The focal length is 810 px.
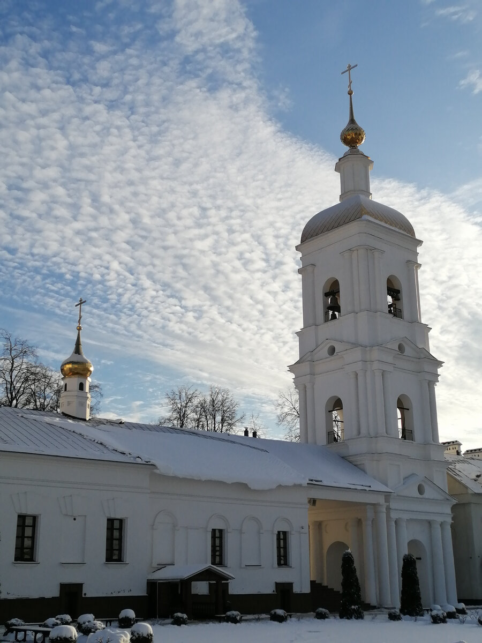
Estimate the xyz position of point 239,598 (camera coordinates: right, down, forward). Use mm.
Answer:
(-45, 9357, 27469)

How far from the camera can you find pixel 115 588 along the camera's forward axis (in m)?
24.2

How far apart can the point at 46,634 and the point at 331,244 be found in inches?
1049

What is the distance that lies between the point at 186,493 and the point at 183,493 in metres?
0.12

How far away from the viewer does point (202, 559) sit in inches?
1067

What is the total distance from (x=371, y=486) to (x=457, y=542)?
1070 centimetres

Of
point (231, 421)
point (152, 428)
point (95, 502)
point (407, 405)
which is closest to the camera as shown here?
point (95, 502)

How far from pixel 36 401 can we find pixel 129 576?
763 inches

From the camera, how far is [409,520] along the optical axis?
120ft

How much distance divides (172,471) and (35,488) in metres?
4.62

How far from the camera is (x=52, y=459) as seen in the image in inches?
935

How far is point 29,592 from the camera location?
2239 centimetres

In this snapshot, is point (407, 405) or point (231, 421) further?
point (231, 421)

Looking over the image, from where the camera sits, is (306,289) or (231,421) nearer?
(306,289)

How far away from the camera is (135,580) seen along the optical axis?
81.5 ft

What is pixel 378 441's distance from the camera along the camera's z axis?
36375 millimetres

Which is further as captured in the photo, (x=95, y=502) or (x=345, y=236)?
(x=345, y=236)

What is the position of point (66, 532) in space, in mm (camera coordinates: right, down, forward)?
(-5088, 6167, 23703)

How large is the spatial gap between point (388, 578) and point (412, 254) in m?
16.4

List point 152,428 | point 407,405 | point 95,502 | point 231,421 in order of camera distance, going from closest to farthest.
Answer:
point 95,502 → point 152,428 → point 407,405 → point 231,421

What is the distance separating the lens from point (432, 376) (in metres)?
39.9

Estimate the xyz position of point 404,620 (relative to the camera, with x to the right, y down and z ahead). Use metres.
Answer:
(5.70, 10.41, 28.31)

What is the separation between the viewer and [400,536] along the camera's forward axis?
35.3 meters
